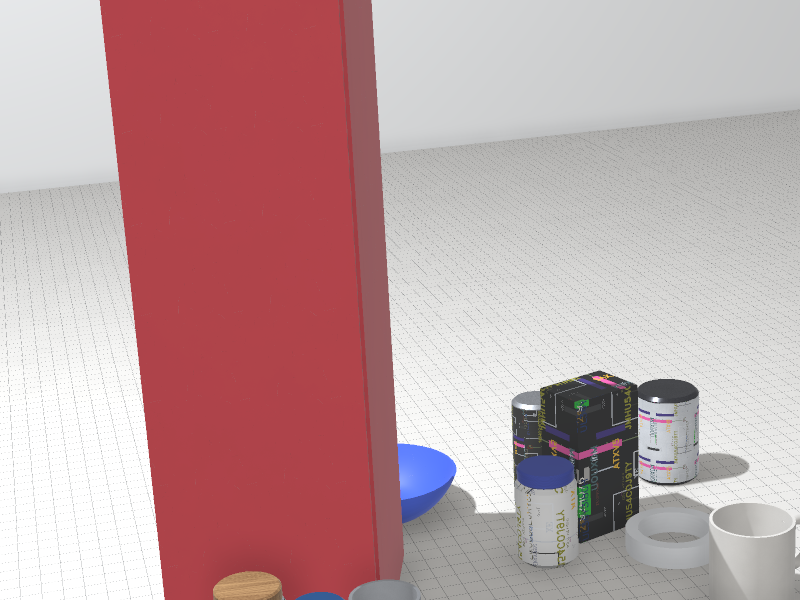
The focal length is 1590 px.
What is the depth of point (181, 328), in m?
1.43
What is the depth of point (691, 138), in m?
3.77
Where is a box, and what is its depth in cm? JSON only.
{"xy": [596, 446], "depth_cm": 172.2}
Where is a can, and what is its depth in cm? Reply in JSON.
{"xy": [668, 432], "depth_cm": 185.1}
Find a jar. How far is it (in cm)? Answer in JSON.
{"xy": [546, 511], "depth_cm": 166.3}
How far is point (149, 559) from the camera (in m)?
1.76
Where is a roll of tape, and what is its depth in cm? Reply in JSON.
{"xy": [668, 550], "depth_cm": 166.7}
